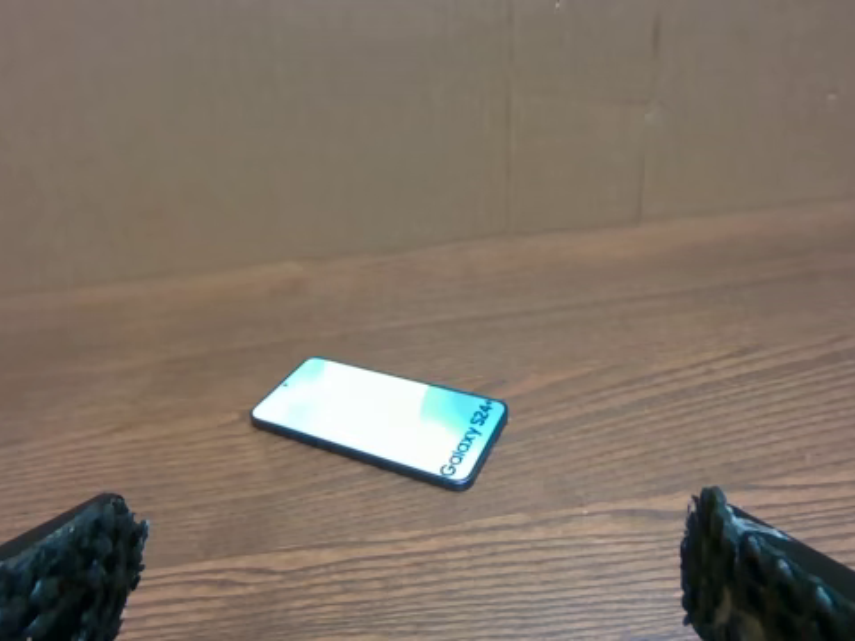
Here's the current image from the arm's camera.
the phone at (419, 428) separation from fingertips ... 263 mm
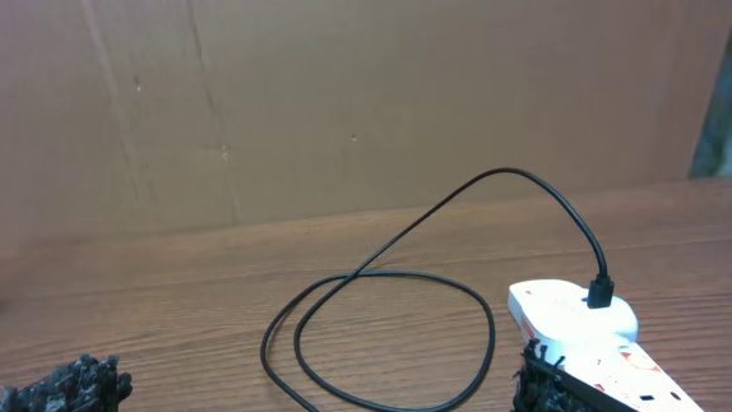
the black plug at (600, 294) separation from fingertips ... 268 mm
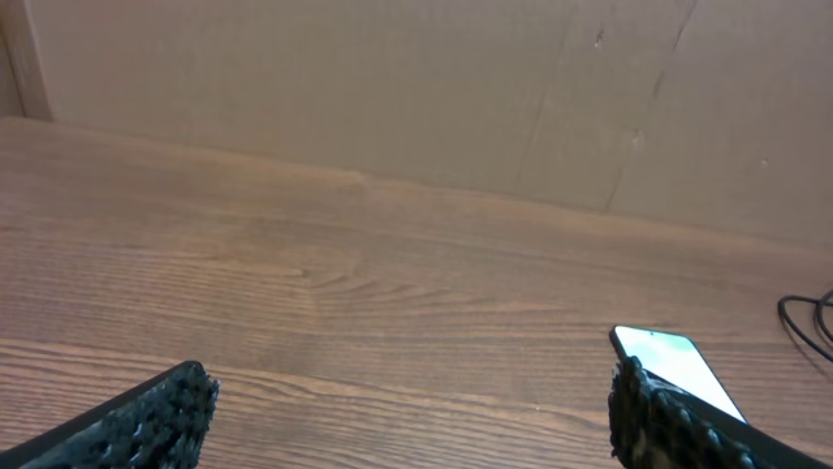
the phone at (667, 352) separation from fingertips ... 353 mm
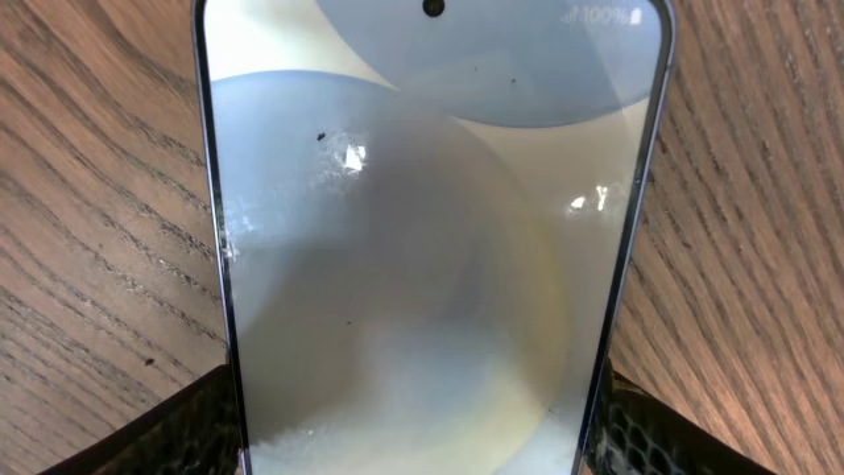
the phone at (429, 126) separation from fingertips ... 57 mm
